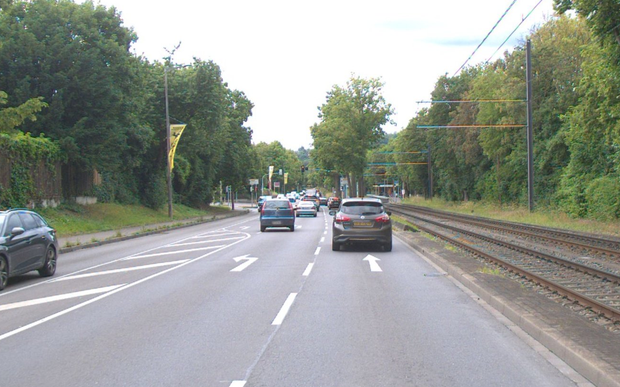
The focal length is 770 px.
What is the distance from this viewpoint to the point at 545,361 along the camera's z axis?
716cm

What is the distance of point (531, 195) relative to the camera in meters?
50.0

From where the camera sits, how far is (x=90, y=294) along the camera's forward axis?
1305 centimetres

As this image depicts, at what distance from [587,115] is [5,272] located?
29792 millimetres

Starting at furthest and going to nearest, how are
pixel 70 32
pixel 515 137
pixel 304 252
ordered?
pixel 515 137 → pixel 70 32 → pixel 304 252

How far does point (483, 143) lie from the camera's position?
65.7m

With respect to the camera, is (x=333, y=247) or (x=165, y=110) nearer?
(x=333, y=247)

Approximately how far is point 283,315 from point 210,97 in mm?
51191

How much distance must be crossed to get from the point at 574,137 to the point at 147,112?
3216 cm

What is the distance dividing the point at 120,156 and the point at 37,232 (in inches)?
1252

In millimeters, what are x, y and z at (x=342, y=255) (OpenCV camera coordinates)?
(900, 1619, 20970)

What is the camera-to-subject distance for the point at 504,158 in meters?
58.4

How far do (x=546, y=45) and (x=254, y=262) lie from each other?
3849 centimetres

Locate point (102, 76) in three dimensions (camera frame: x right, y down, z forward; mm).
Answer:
(-11540, -6220, 44077)

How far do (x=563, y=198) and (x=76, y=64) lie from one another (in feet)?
94.1

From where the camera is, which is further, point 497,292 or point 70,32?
point 70,32

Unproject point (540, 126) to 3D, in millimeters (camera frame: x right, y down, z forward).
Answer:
(15848, -4412, 51822)

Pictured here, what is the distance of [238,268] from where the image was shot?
17.1m

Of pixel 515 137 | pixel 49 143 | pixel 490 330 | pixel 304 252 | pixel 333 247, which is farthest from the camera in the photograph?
pixel 515 137

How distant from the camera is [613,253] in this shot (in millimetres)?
20828

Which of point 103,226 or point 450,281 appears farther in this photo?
point 103,226

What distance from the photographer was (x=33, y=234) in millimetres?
15946

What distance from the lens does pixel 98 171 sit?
52.0 meters
